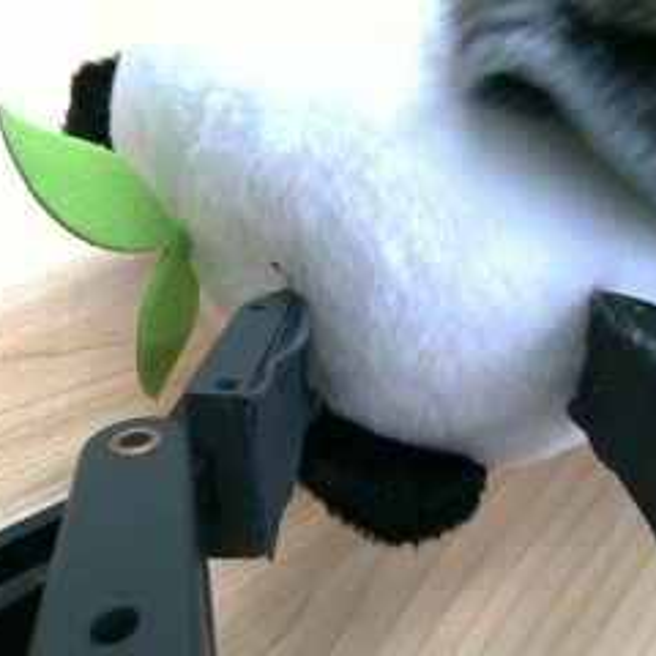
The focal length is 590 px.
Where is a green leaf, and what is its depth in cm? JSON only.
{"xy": [88, 189], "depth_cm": 10.2}
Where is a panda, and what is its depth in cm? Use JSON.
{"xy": [375, 184], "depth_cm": 10.3}
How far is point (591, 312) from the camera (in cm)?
9.8
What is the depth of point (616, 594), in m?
0.159
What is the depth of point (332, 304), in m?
0.102
